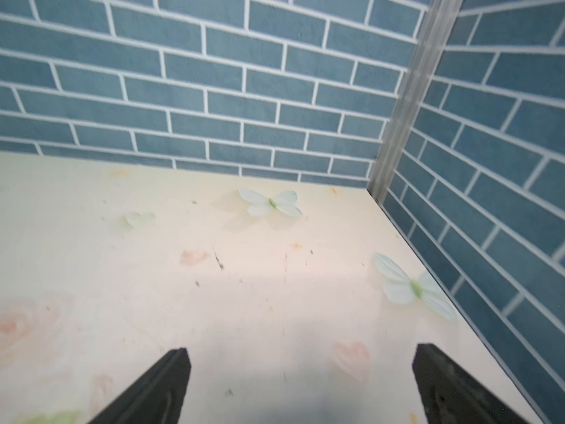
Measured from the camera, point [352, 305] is 25.9 centimeters away.
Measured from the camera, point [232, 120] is 44.3 centimeters away.
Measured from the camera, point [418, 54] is 39.3 centimeters away.
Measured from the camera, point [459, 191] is 34.1 centimeters away.
